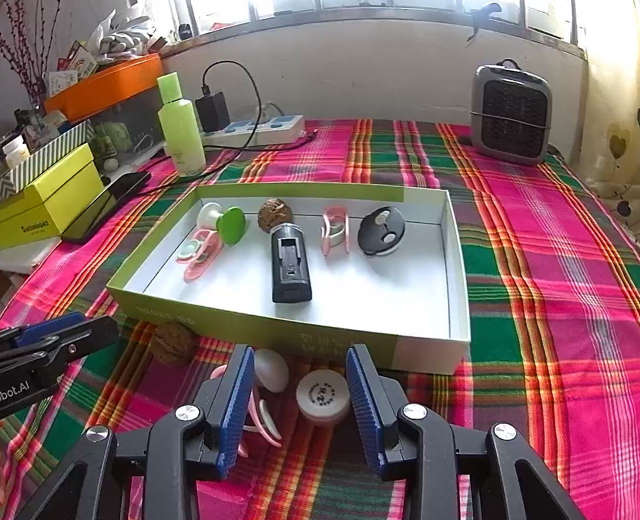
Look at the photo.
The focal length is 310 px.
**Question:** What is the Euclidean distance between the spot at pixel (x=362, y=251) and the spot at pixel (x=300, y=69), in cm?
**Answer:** 49.7 cm

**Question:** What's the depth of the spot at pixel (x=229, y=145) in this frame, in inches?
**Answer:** 18.5 in

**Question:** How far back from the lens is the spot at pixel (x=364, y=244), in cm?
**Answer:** 23.7 cm

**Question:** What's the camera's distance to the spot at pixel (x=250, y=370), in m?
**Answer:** 0.107 m

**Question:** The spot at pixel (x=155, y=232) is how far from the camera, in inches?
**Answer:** 9.5 in

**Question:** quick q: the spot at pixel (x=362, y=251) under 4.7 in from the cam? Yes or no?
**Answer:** no

